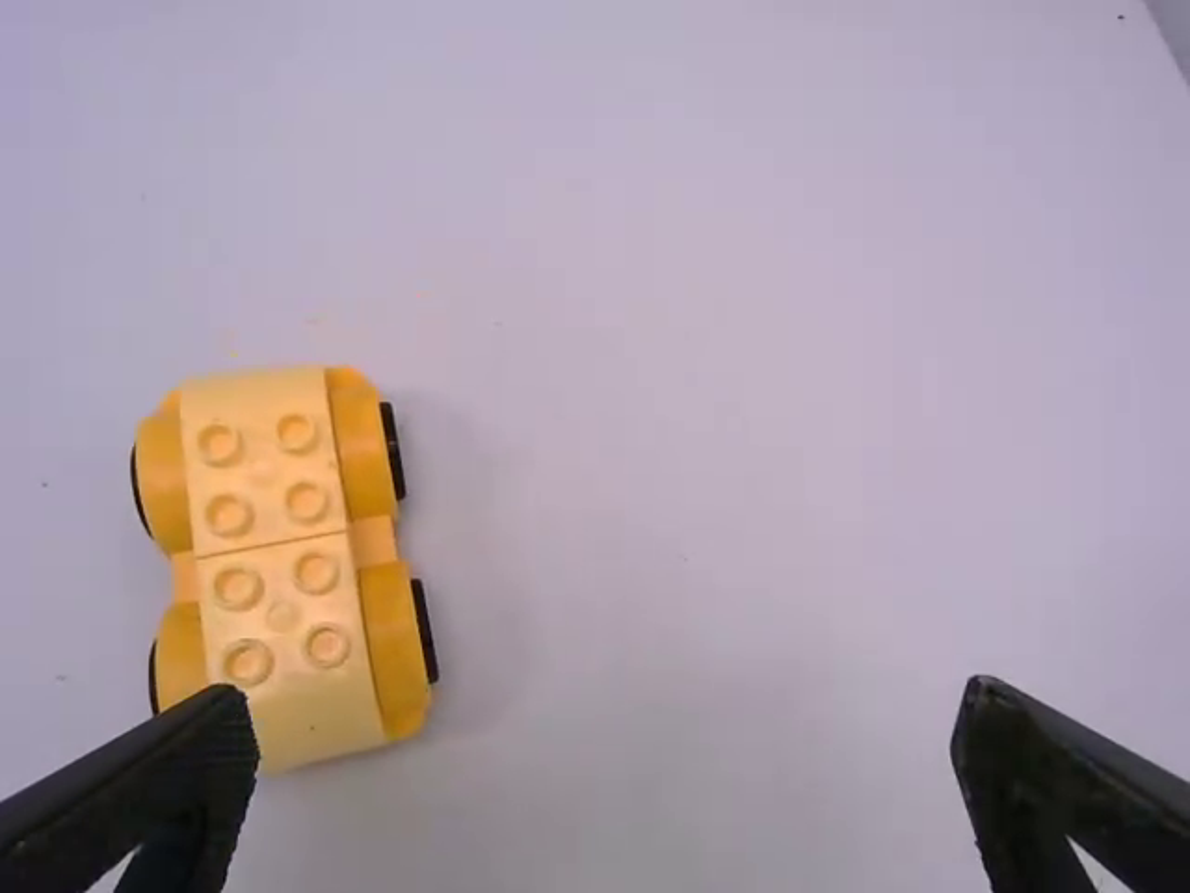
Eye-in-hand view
In image terms, the vertical direction the studded yellow car must move to reach the pale yellow studded block at column 283, row 618 is down.
Horizontal centring requires the pale yellow studded block at column 283, row 618 to move toward the right.
To bring the studded yellow car to the horizontal middle of the image, push it to the right.
